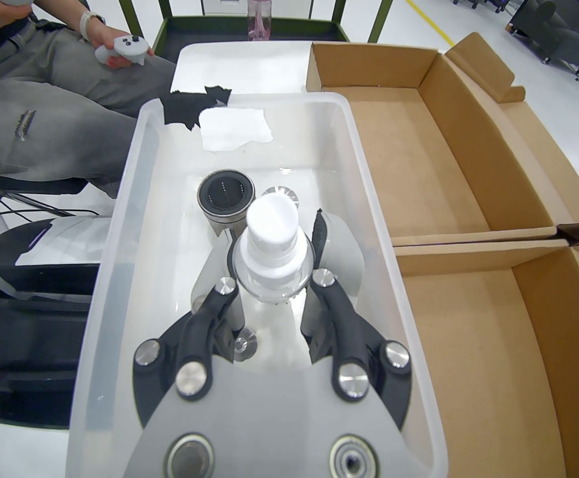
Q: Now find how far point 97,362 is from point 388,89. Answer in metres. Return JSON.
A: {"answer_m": 0.509}
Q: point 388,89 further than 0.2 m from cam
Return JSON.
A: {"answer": true}
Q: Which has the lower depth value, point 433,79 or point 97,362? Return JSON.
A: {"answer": "point 97,362"}
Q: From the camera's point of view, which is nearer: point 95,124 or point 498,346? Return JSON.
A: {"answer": "point 498,346"}
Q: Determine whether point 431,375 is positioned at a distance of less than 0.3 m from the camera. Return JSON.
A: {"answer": true}
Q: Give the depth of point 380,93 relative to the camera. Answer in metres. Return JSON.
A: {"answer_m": 0.363}
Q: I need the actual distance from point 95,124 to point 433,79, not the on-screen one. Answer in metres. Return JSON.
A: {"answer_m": 0.621}
